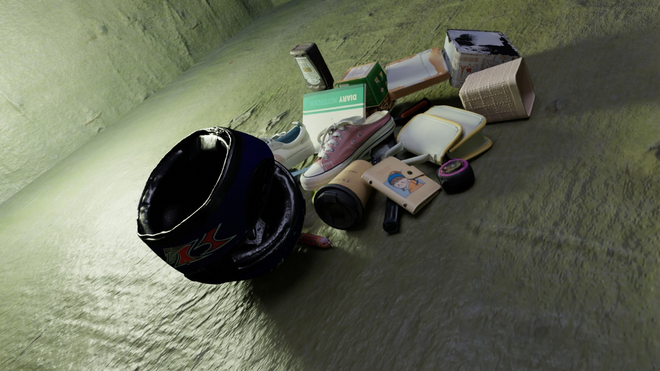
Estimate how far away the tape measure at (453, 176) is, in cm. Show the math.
Endpoints: (436, 175), (474, 175)
Actual size ≈ 6.3 cm
Size in pixels = 474 − 436 = 38 px
Focal length ≈ 470 px
Distance from the camera = focal length × actual size / size in pixels = 470 × 6.3 / 38 = 77.9 cm
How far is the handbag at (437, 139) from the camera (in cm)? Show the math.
Endpoints: (400, 130), (492, 143)
Actual size ≈ 17.3 cm
Size in pixels = √((492 − 400)² + (143 − 130)²) = 93 px
Distance from the camera = focal length × actual size / size in pixels = 470 × 17.3 / 93 = 87.4 cm
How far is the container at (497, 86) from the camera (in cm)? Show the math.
Endpoints: (463, 107), (532, 84)
Actual size ≈ 13.8 cm
Size in pixels = √((532 − 463)² + (107 − 84)²) = 73 px
Distance from the camera = focal length × actual size / size in pixels = 470 × 13.8 / 73 = 88.8 cm
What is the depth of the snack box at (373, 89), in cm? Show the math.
Endpoints: (354, 66), (370, 115)
Actual size ≈ 12.1 cm
Size in pixels = √((370 − 354)² + (115 − 66)²) = 52 px
Distance from the camera = focal length × actual size / size in pixels = 470 × 12.1 / 52 = 109.4 cm
